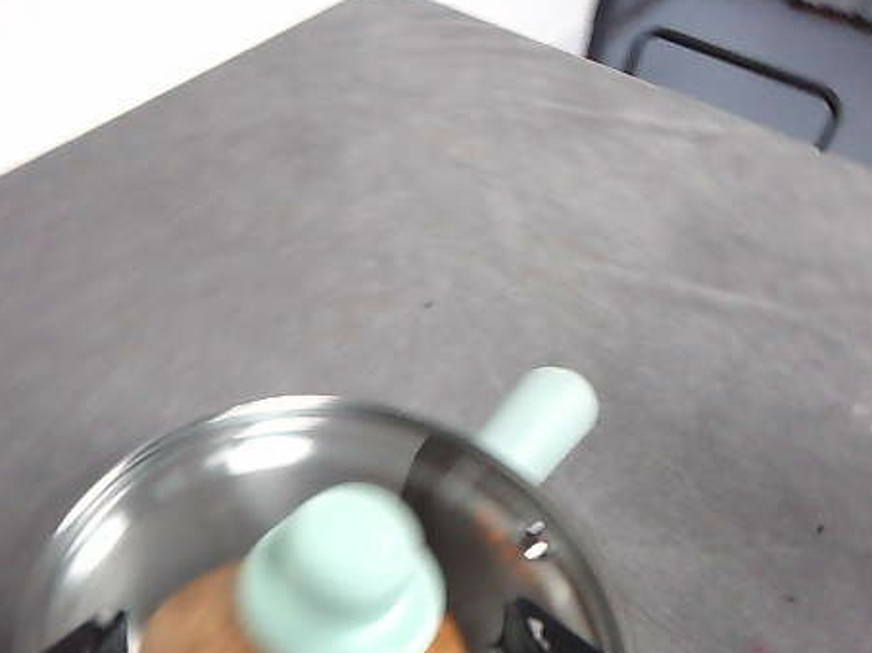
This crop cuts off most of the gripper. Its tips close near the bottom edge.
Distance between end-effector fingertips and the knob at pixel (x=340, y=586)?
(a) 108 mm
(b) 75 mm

(b) 75 mm

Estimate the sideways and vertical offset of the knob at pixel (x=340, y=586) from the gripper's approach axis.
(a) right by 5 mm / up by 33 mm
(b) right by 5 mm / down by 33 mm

(b) right by 5 mm / down by 33 mm

